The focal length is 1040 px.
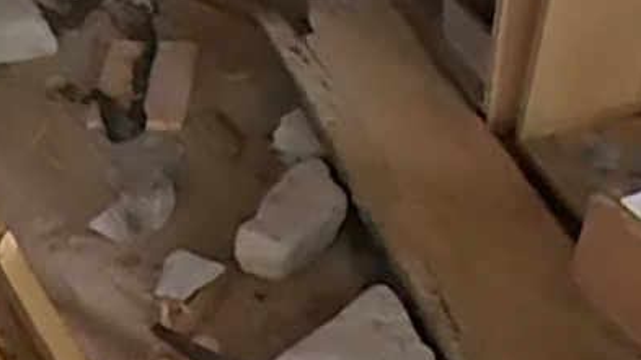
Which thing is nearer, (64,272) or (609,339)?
(609,339)

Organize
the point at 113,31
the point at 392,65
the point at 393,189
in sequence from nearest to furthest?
the point at 393,189 < the point at 392,65 < the point at 113,31

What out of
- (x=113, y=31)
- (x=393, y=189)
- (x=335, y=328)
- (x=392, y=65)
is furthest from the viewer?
(x=113, y=31)

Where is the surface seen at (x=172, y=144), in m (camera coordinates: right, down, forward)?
(-0.182, -0.044, 1.269)

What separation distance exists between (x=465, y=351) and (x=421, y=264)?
0.323 feet

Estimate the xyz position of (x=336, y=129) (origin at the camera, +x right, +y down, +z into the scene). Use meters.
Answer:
(0.018, -0.057, 1.185)

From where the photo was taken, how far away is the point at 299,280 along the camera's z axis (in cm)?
111.0

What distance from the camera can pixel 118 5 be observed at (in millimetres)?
1538

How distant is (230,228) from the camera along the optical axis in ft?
3.85

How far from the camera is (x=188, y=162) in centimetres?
124.0

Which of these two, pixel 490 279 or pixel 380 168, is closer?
pixel 490 279

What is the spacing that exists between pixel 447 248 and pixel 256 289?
8.83 inches

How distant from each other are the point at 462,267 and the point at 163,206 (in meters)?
0.39

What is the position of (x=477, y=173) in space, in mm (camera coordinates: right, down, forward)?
(164, -7, 1104)

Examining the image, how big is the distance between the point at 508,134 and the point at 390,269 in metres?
0.24

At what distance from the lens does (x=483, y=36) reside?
124.3 centimetres

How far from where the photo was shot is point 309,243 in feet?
3.65

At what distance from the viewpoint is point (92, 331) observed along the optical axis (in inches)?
43.19

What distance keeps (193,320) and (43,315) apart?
155mm

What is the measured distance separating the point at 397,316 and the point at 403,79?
370 mm

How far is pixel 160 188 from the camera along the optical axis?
4.007 feet

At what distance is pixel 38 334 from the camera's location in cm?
104.7
